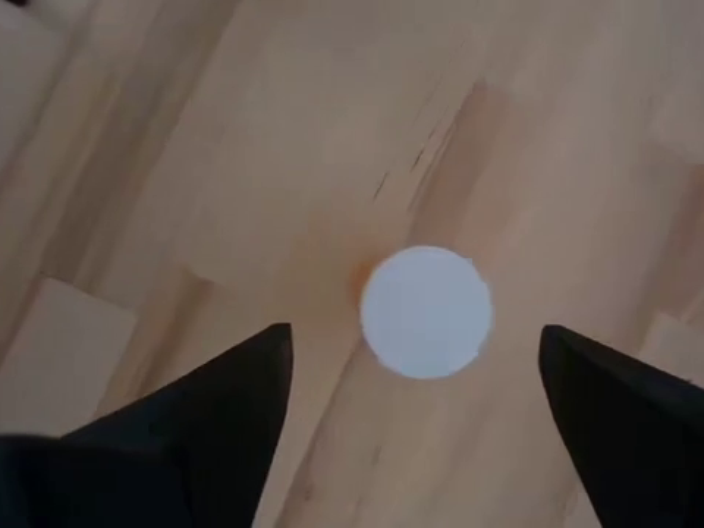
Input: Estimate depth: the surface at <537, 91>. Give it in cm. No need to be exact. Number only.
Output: 23
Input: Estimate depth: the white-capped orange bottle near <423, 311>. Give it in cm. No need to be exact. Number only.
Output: 16
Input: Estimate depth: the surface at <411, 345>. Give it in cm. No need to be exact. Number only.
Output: 16
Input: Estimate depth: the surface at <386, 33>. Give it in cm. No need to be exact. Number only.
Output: 22
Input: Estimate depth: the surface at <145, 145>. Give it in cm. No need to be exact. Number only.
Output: 21
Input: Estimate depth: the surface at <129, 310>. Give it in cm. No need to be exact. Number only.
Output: 21
